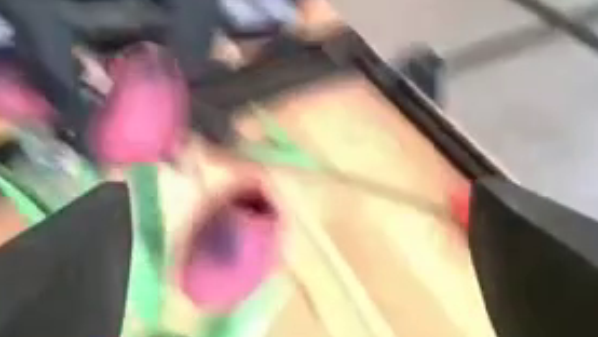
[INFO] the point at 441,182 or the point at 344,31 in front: the point at 441,182
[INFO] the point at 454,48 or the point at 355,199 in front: the point at 355,199
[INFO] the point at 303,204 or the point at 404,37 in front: the point at 303,204
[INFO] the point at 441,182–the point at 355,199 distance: 8.3cm
